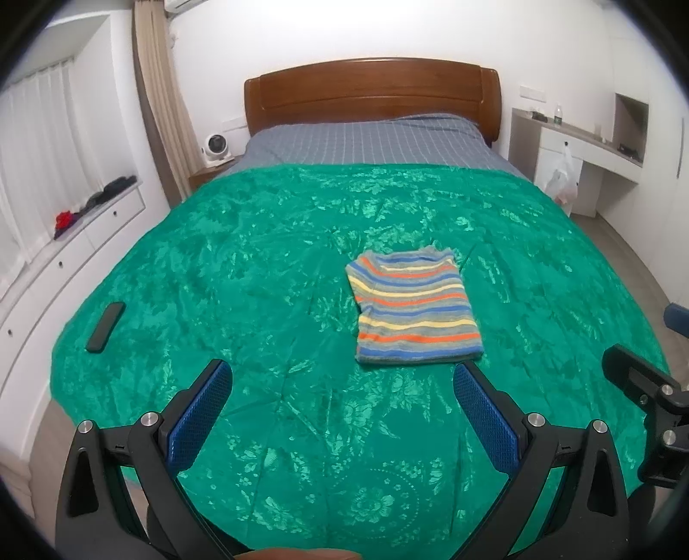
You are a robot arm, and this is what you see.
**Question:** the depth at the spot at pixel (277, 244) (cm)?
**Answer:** 58.4

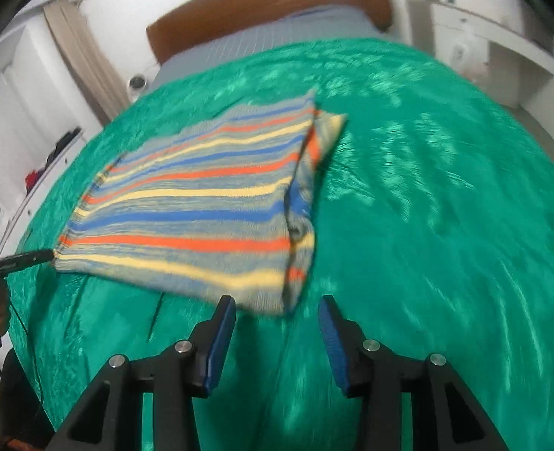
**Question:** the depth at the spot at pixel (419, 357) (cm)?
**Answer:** 8.4

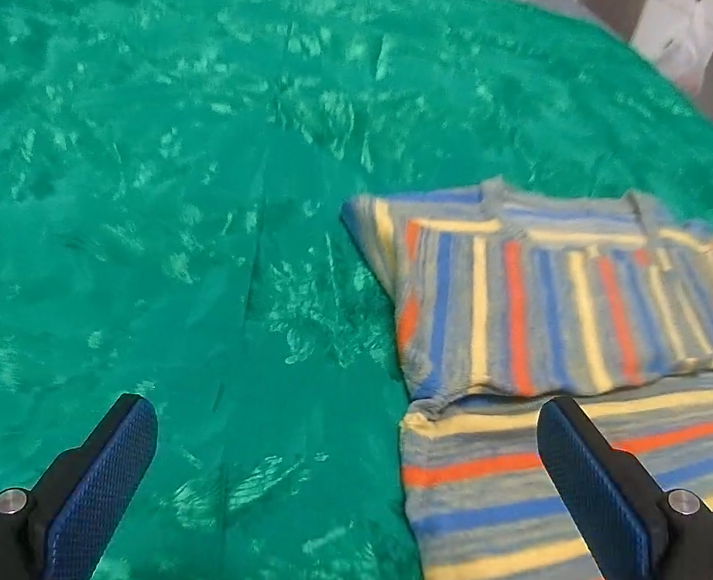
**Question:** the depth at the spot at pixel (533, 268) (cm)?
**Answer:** 31.1

